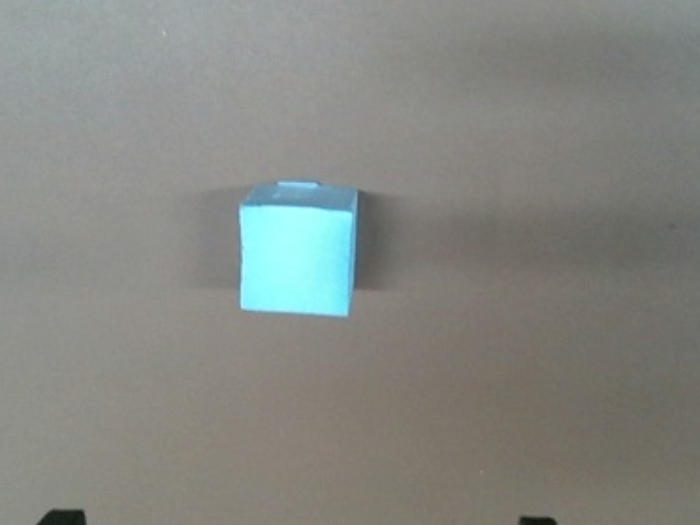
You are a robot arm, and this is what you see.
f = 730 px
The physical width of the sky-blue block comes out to 61 mm.
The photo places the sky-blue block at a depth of 385 mm.
